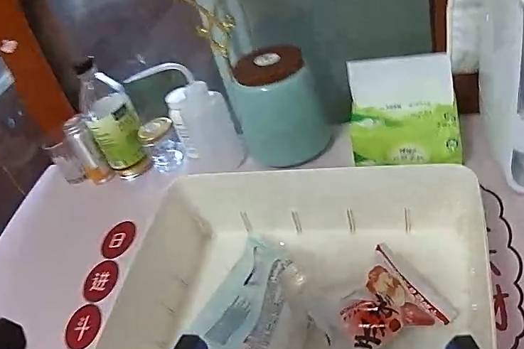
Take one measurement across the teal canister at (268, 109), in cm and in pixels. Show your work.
True span ~ 10.1 cm
Edge pixels: (239, 120), (316, 94)
Span in pixels = sqrt((316 - 239)**2 + (120 - 94)**2) = 81 px
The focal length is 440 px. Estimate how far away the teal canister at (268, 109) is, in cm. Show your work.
Depth = focal length * true span / span in pixels = 440 * 10.1 / 81 = 54.9 cm
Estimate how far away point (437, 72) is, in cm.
48.0
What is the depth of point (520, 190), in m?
0.45
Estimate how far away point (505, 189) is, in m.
0.47
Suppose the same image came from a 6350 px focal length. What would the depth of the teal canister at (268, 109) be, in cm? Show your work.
Depth = focal length * true span / span in pixels = 6350 * 10.1 / 81 = 791.8 cm
